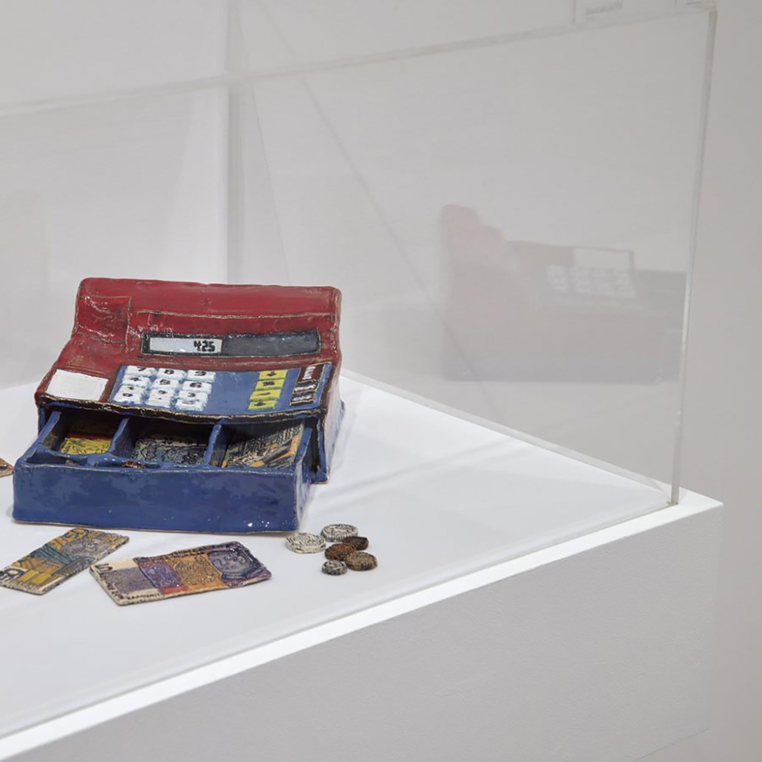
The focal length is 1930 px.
**Checking: how far is the red upper section of cash register at pixel <190, 330> from my camera right now? Answer in a sentence.**
The red upper section of cash register at pixel <190, 330> is at a depth of 5.9 ft.

**So how far is the red upper section of cash register at pixel <190, 330> from the ceramic cash register sculpture at pixel <185, 408>? Answer in a sentence.**
The actual distance between the red upper section of cash register at pixel <190, 330> and the ceramic cash register sculpture at pixel <185, 408> is close to 0.4 ft.

**Quick sanity check: the brown ceramic banknote at pixel <180, 572> more than 10 ft out from the camera? (yes/no)**
No.

